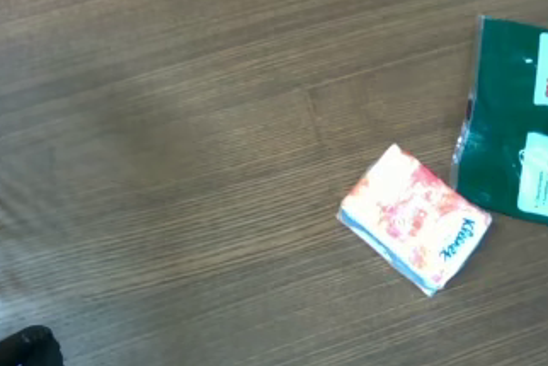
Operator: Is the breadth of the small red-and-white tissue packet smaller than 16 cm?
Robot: Yes.
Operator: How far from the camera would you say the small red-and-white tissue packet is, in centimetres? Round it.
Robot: It's roughly 31 cm from the lens.
